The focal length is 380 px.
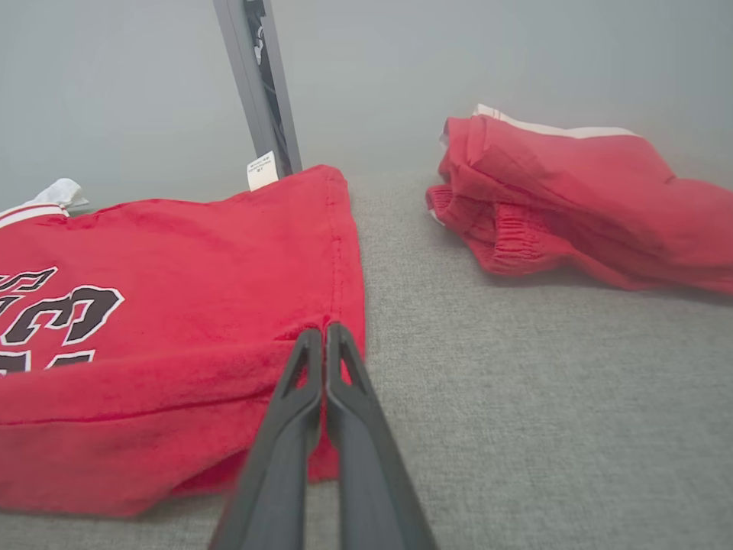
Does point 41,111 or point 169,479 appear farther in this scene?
point 41,111

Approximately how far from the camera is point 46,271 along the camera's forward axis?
0.23 meters

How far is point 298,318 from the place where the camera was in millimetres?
177

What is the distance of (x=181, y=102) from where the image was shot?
553mm

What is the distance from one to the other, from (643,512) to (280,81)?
596 mm

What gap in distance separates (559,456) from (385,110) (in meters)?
0.53

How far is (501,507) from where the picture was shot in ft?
0.41

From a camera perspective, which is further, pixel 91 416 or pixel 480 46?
pixel 480 46

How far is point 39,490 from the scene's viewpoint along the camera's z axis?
0.12 metres

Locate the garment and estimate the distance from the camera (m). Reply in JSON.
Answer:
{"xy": [59, 428], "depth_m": 0.117}

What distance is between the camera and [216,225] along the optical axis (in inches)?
10.21

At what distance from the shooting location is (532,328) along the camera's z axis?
0.18 meters

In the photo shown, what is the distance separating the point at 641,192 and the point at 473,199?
7.3 centimetres

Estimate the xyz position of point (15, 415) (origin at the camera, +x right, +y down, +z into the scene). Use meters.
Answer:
(-0.129, 0.051, 0.118)

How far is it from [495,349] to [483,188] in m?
0.08

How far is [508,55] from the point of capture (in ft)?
1.77

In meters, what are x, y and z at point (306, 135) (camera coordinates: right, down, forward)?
(-0.094, -0.214, 0.592)

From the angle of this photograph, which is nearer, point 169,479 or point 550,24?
point 169,479
